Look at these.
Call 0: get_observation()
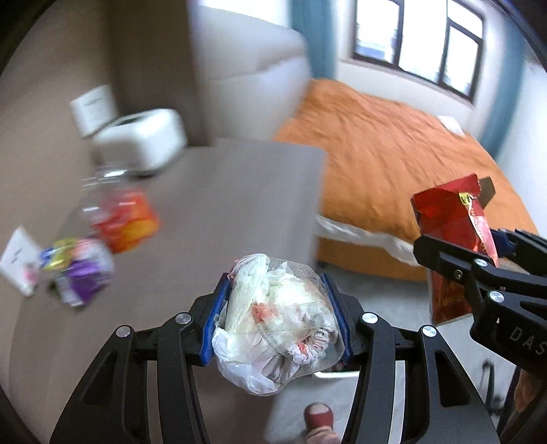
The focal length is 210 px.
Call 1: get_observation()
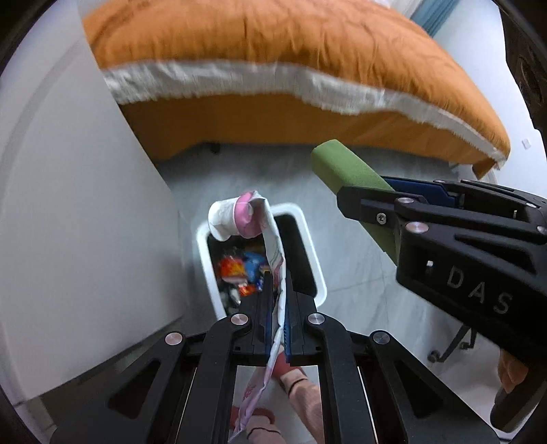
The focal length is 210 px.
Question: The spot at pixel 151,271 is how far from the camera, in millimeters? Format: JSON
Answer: {"result_mm": 339}

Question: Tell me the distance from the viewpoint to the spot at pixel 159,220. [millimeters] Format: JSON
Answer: {"result_mm": 414}

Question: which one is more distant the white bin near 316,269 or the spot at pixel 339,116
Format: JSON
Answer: {"result": "spot at pixel 339,116"}

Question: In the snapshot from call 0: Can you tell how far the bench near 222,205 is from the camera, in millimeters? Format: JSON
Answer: {"result_mm": 265}

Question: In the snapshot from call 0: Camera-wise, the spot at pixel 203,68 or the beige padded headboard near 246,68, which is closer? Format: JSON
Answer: {"result": "spot at pixel 203,68"}

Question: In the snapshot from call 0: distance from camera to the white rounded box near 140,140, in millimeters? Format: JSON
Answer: {"result_mm": 258}

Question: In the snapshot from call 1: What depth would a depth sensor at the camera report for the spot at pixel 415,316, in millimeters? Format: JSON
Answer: {"result_mm": 700}

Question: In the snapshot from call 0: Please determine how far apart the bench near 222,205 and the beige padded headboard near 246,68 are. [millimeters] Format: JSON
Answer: {"result_mm": 506}

